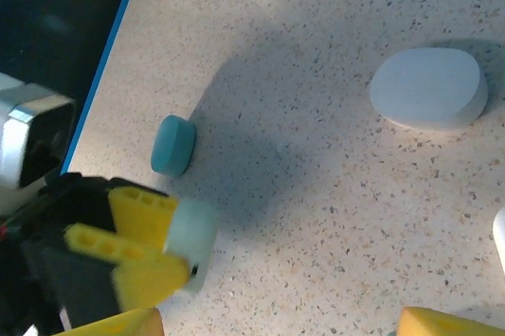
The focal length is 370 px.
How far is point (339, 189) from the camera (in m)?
0.241
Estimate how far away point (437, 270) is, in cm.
19.0
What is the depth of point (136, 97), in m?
0.490
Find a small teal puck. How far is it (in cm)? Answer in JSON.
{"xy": [174, 140], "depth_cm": 35.0}
